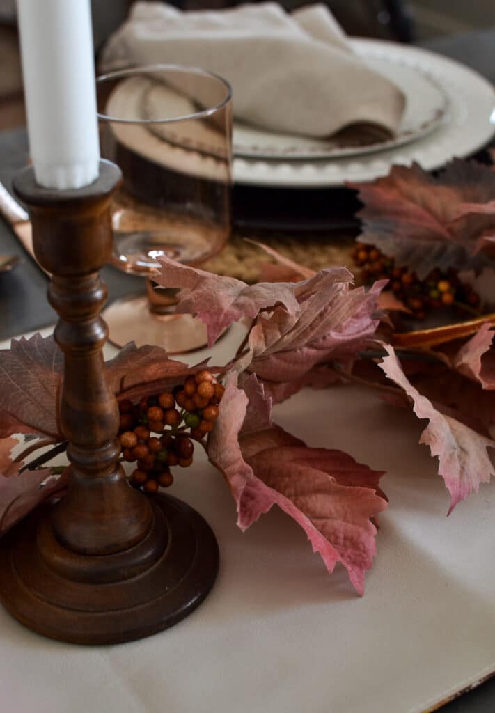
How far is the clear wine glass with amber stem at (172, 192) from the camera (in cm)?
60.3
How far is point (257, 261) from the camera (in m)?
0.683
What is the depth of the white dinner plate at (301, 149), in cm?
79.3
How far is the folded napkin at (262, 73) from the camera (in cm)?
87.4
